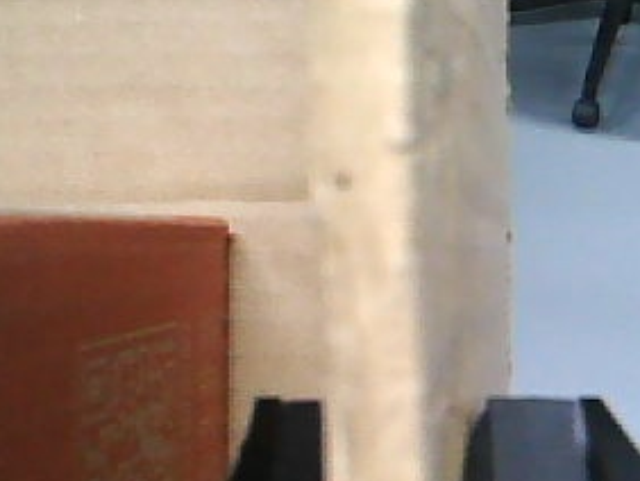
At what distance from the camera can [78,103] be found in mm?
287

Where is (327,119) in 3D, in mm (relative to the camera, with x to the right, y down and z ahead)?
(1, -9, 82)

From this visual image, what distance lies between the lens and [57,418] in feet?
0.677

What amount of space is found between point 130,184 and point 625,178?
152.9 cm

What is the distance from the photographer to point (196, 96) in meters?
0.283

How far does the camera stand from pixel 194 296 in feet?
0.847

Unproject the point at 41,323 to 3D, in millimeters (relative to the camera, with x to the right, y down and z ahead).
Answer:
(-47, 14, 201)

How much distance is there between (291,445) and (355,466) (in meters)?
0.023

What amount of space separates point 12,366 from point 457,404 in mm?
115

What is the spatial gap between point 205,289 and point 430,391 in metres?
0.185

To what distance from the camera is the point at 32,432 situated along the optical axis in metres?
0.197

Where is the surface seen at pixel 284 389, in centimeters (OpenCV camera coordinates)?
(-0.8, 3.6, 28.1)

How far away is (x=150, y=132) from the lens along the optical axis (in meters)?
0.284

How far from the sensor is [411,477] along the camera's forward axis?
0.261ft

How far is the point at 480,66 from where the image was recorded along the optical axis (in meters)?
0.115

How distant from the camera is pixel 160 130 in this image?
0.284m

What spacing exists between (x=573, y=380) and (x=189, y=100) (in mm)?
1242

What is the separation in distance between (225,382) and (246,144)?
5.9 centimetres
